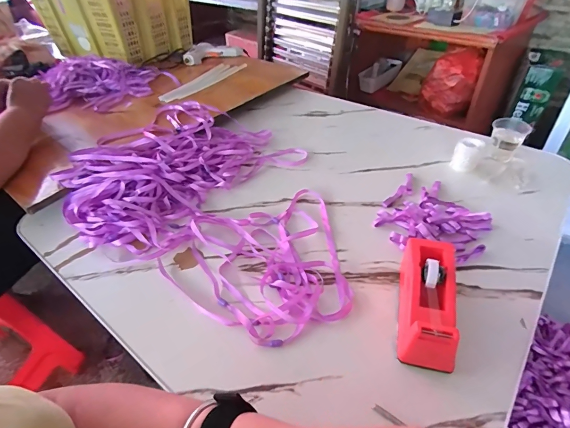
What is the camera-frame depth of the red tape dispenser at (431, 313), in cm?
42.4
